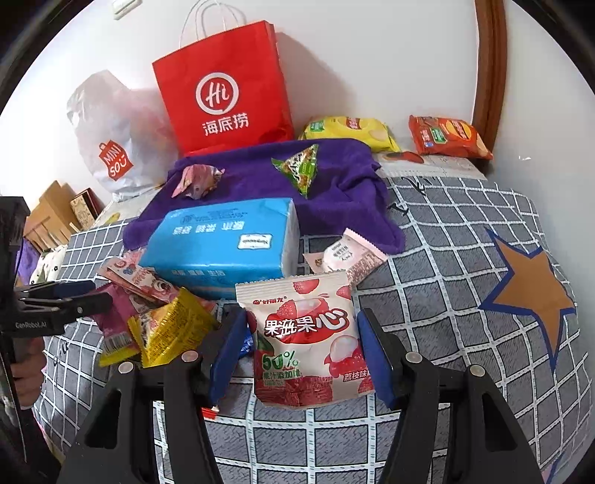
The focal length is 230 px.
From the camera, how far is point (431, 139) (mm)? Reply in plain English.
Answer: Point (431, 139) appears at a camera distance of 365 mm.
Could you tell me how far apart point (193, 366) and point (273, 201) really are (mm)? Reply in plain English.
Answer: The vector from point (193, 366) to point (273, 201) has a length of 170 mm.
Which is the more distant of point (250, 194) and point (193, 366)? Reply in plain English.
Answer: Of point (250, 194) and point (193, 366), the one farther from the camera is point (250, 194).
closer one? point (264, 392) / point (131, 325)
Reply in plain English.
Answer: When point (264, 392) and point (131, 325) are compared by distance to the camera, the closer is point (264, 392).
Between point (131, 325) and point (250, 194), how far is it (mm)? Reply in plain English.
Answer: distance from point (250, 194) to point (131, 325) is roughly 240 mm
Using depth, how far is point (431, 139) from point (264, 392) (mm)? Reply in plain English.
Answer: The estimated distance from point (264, 392) to point (431, 139) is 487 mm.
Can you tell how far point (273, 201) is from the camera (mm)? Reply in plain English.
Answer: The distance between the camera and point (273, 201) comes out to 213 mm.
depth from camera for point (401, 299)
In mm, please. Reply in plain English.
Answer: Point (401, 299) sits 188 mm from the camera.
